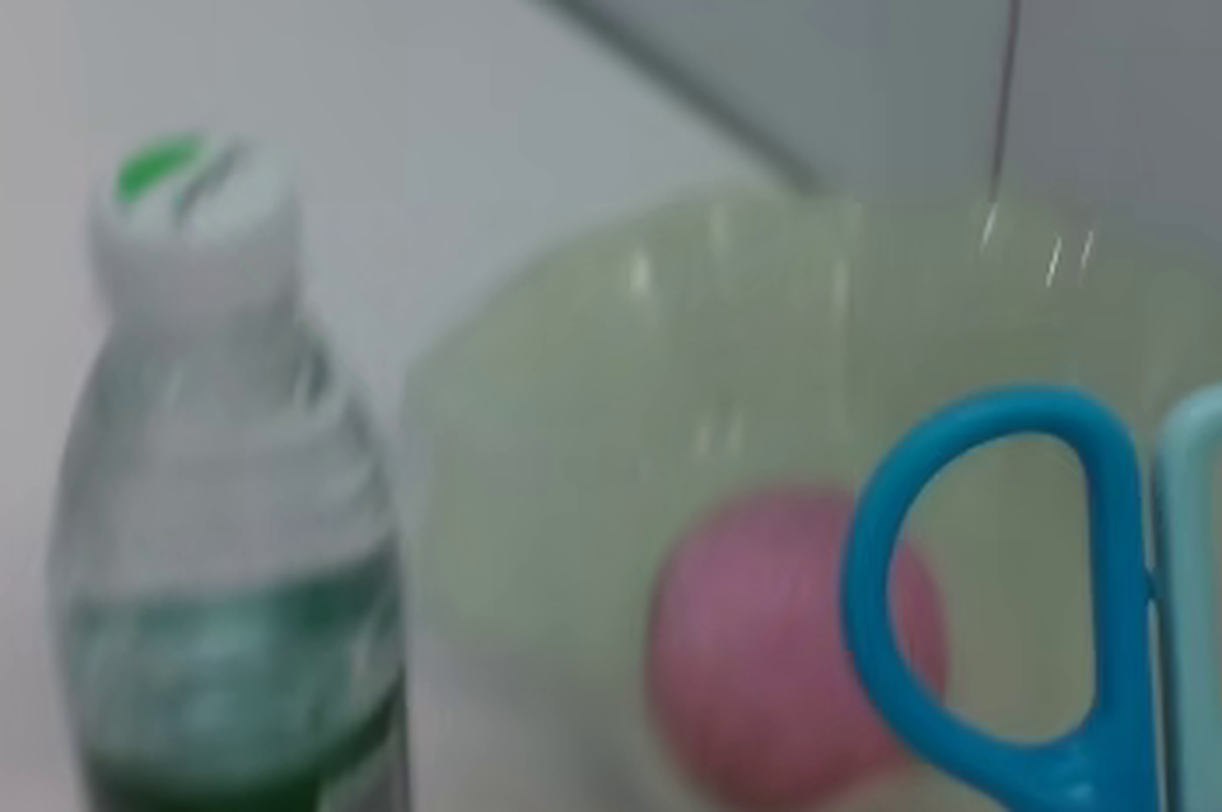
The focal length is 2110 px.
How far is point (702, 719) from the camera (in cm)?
42.2
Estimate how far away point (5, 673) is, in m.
0.487
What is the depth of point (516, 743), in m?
0.469
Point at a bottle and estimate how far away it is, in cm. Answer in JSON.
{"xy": [222, 568], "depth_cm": 34.1}
